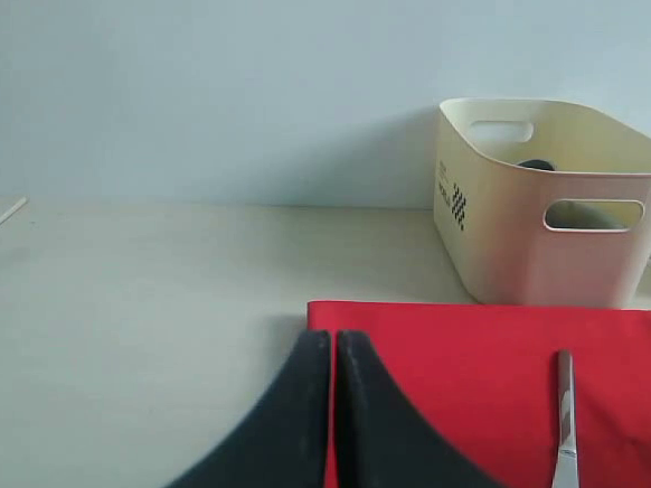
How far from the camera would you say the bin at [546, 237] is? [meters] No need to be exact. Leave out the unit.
0.47

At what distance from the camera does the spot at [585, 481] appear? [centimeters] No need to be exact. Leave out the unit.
34

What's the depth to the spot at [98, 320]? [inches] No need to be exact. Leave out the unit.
19

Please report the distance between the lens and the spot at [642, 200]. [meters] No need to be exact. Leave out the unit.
0.45

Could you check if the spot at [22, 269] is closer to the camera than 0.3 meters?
nope

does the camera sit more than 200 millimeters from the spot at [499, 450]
yep

